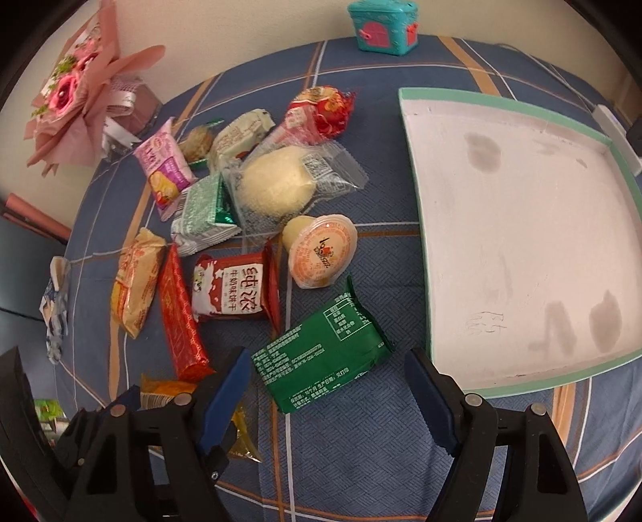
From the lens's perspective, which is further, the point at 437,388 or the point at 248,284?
the point at 248,284

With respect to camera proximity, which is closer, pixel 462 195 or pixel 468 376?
pixel 468 376

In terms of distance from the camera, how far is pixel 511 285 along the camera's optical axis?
12.8 centimetres

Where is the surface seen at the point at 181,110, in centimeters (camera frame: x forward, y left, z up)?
(29.8, 25.0, 30.1)

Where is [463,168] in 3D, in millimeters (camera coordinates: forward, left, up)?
(153, -105, 88)

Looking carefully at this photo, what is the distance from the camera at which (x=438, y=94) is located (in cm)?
14.8

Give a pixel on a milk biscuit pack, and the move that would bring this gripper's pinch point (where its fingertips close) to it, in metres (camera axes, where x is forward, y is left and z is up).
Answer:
[228,289], offset (0.022, 0.064, 0.032)

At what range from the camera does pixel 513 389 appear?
9.3 centimetres

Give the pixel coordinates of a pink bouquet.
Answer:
(76, 96)

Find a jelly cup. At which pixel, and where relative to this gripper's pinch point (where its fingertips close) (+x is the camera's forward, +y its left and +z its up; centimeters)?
[321,250], offset (1.1, 0.3, 5.5)

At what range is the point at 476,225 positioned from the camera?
14.2 centimetres

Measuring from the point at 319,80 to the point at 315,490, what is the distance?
39.0cm

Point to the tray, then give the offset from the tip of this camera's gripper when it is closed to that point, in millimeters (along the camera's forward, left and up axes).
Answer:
(508, 231), offset (6, -127, 73)

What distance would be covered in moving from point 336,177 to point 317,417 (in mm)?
153

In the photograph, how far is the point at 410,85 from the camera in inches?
7.28

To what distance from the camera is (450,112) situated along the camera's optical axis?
162 mm

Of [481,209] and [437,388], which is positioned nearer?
[437,388]

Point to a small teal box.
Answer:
[382,24]

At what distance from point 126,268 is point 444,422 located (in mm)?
262

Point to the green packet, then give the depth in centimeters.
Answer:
(325, 357), 12.5 centimeters

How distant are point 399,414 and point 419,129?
21.6cm

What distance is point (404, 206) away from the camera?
0.524 ft

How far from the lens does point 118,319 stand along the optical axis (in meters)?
0.171
